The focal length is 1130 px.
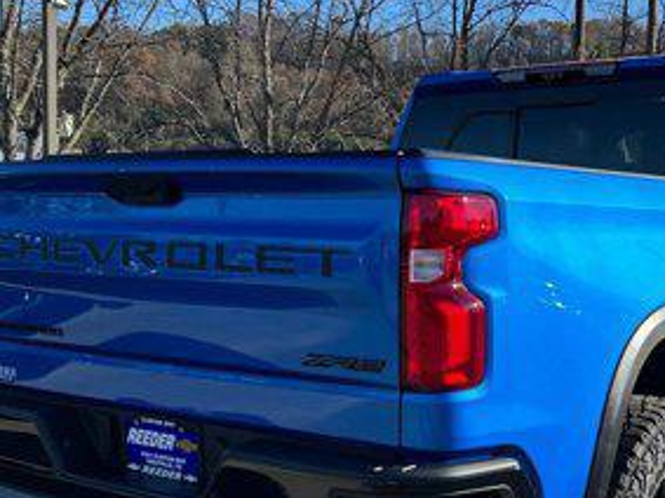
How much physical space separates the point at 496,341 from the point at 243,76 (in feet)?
58.9

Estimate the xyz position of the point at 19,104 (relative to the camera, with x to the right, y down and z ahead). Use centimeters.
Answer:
(-484, -222, 1856)

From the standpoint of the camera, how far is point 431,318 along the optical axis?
8.47 feet

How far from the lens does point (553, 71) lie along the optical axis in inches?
177

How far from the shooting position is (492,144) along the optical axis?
468cm

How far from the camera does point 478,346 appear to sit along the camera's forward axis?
2613 millimetres

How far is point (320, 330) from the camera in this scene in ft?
9.09

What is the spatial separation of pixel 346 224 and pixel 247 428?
0.61 metres

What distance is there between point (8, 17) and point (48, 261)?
15.7m

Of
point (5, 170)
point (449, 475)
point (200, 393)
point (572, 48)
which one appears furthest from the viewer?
point (572, 48)

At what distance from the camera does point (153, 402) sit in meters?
3.14

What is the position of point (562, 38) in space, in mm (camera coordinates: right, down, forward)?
(4424, -4023, 21739)

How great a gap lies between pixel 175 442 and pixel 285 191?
0.77 meters

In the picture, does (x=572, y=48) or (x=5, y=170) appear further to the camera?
(x=572, y=48)

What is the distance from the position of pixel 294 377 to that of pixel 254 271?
292mm

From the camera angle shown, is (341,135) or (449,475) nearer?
(449,475)

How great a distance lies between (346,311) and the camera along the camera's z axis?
107 inches

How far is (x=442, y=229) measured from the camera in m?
2.59

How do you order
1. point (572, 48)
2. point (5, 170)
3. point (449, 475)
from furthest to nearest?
point (572, 48)
point (5, 170)
point (449, 475)

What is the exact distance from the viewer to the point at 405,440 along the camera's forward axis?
8.56 feet

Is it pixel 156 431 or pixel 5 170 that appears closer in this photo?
pixel 156 431

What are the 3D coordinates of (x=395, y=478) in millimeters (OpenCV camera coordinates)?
(144, 523, 2548)

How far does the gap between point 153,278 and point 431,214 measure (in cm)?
93
